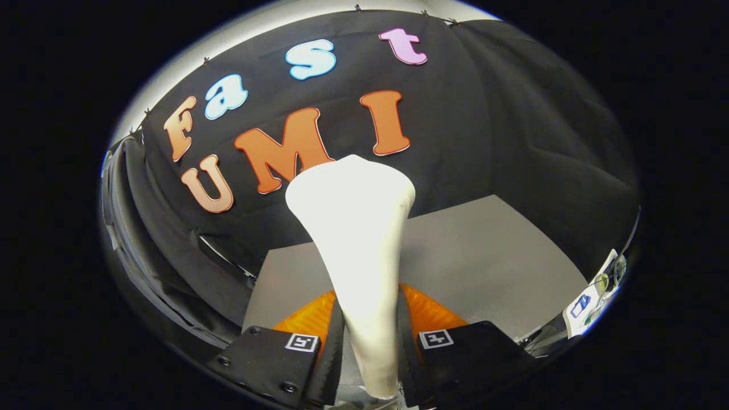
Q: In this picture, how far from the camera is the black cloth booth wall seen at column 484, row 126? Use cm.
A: 75.4 centimeters
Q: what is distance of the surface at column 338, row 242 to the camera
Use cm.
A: 11.4 centimeters
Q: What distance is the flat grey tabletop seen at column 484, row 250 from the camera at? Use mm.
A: 244 millimeters
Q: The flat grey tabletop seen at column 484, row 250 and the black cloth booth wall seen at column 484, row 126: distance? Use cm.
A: 90.3 centimeters
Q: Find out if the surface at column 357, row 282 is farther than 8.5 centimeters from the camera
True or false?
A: true
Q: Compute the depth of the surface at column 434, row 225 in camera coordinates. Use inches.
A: 13.1 inches
